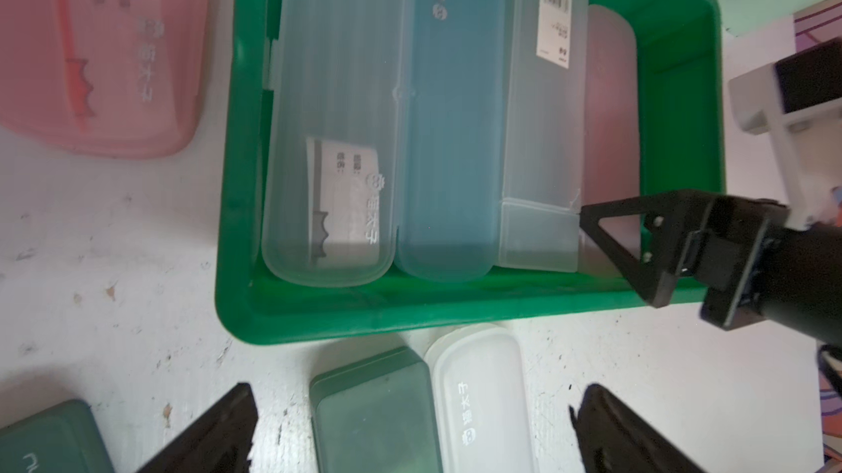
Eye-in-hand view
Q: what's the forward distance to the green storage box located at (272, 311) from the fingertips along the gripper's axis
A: 4.4 cm.
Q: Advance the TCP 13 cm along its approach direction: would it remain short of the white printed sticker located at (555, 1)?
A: Yes.
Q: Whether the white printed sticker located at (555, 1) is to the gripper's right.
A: Yes.
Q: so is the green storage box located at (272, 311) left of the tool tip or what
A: Yes.
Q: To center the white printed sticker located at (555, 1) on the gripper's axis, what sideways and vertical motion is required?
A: 10.6 cm to the right, 10.8 cm up.
